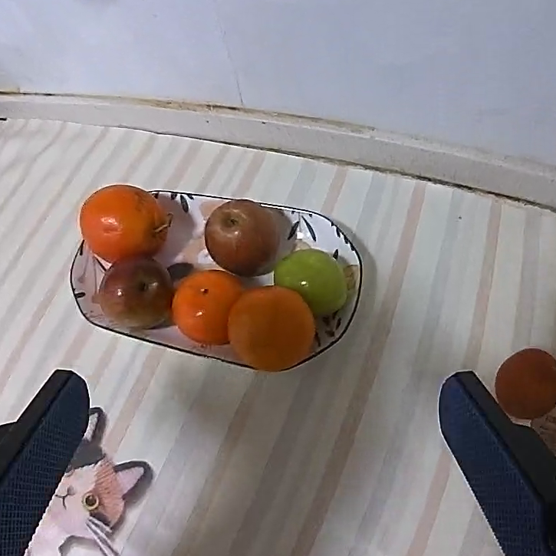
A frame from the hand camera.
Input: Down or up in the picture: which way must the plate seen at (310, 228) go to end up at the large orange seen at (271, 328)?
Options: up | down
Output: down
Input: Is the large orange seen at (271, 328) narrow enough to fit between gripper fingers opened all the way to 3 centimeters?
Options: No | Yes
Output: No
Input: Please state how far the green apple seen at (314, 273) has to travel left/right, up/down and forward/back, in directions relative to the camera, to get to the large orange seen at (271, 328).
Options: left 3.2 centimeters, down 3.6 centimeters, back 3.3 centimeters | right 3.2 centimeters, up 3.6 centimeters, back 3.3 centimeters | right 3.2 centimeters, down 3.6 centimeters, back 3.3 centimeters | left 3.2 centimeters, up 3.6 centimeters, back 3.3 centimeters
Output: left 3.2 centimeters, down 3.6 centimeters, back 3.3 centimeters
